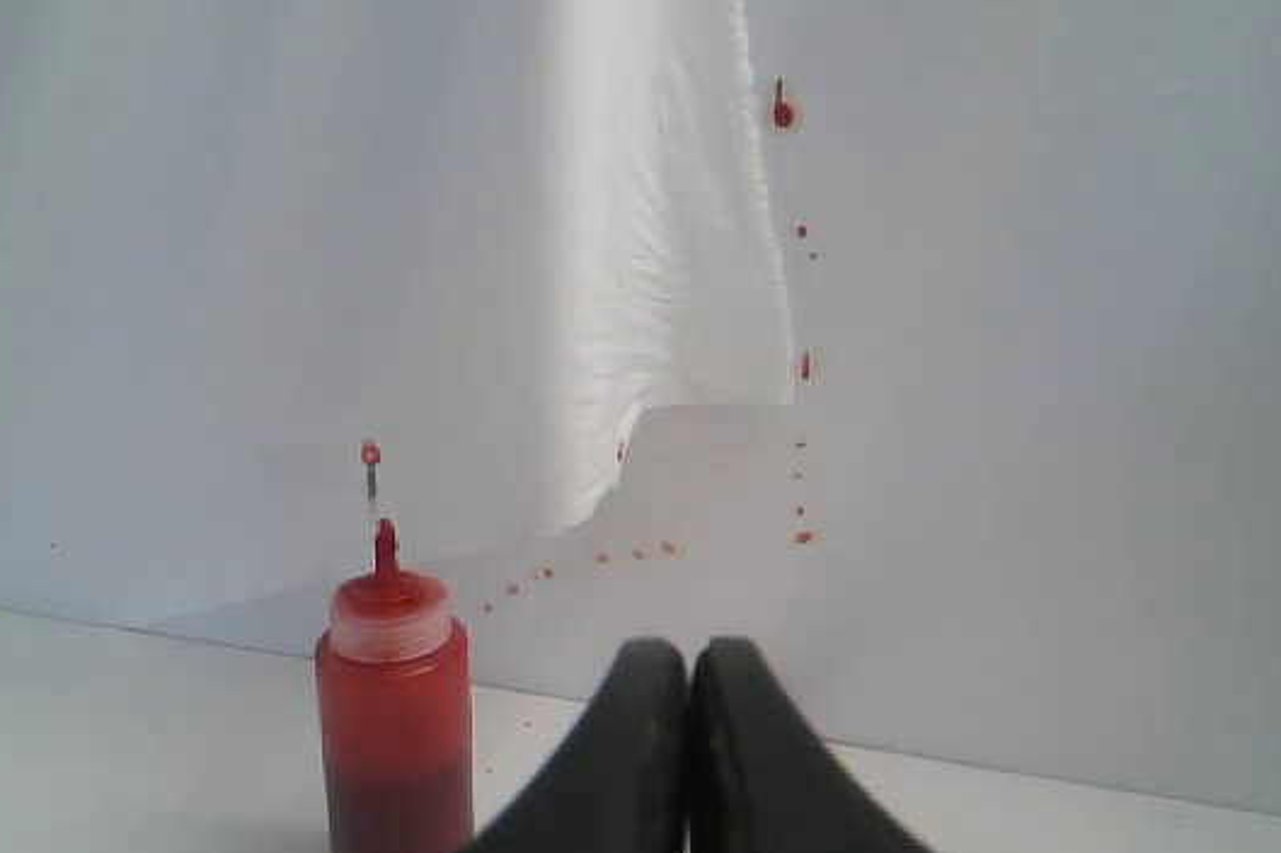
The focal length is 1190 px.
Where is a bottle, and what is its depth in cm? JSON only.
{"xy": [393, 657], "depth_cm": 53.8}
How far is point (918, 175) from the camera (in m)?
0.599
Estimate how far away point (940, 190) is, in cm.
60.0
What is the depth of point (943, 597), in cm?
69.2
